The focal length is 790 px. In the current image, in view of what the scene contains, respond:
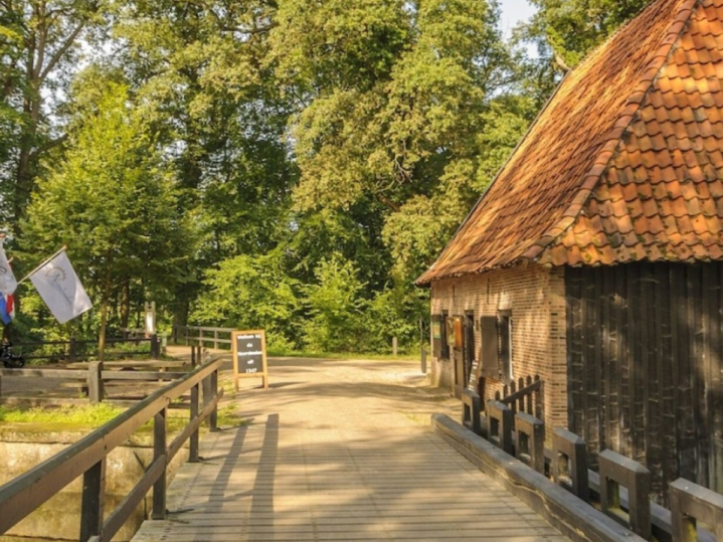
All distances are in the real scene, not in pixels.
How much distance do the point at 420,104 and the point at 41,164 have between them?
832 inches

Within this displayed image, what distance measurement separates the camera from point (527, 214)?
11961 mm

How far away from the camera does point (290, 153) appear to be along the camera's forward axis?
138 feet

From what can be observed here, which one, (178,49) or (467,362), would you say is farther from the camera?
(178,49)

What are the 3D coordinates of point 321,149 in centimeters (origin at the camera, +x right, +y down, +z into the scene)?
(-146, -439, 2847)

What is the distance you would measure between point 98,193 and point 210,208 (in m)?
18.3

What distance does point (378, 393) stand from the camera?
18.7 m

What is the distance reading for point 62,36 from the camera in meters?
39.7

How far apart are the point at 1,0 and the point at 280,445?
33276 mm

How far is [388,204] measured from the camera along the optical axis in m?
32.3

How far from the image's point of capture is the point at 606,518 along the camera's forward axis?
18.3 ft

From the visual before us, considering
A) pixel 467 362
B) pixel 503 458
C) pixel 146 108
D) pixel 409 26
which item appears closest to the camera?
pixel 503 458

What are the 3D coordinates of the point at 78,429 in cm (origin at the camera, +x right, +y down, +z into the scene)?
(-432, 243, 1198)

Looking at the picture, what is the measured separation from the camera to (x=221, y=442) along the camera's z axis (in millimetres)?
10884

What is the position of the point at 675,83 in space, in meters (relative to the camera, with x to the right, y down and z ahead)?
(4.48, -2.67, 11.37)

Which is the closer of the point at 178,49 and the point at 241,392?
the point at 241,392

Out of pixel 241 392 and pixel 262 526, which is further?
pixel 241 392

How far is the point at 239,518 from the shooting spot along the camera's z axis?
22.0 ft

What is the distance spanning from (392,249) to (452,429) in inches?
742

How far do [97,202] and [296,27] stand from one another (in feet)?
30.2

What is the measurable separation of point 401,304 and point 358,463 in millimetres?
26703

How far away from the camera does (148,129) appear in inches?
1348

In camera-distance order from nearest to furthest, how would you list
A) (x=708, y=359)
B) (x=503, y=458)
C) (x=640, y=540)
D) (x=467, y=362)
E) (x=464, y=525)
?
(x=640, y=540) < (x=464, y=525) < (x=503, y=458) < (x=708, y=359) < (x=467, y=362)
